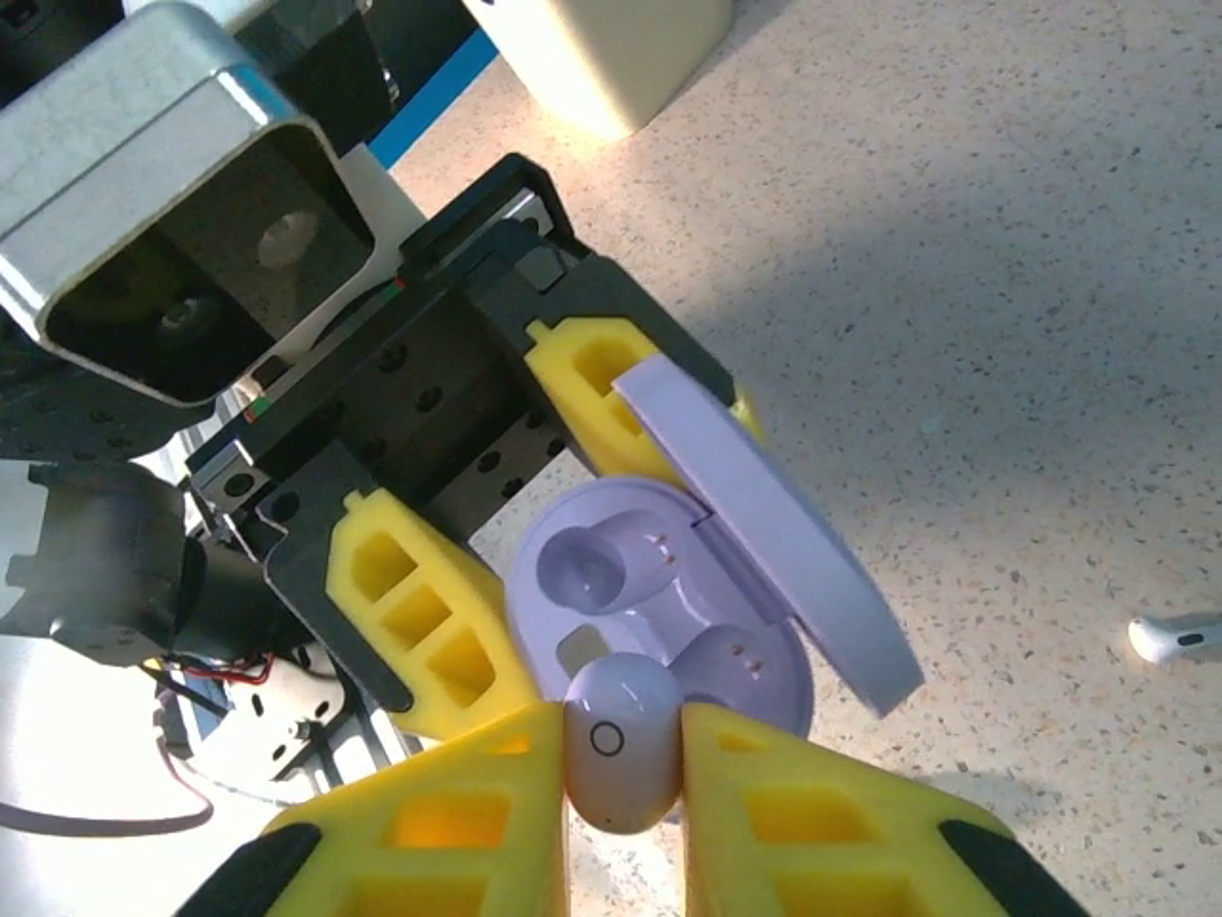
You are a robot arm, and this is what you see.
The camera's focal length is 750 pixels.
From the camera's view, which side of the white stemmed plastic earbud seen at (1159, 640) faces away from the lid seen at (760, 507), left or right, so a sideways reach there won't hit the lid?
Answer: right
Rotate the picture 90 degrees anticlockwise: which edge, bottom or top, is the white stemmed plastic earbud seen at (1159, 640) now closer to?
Answer: top
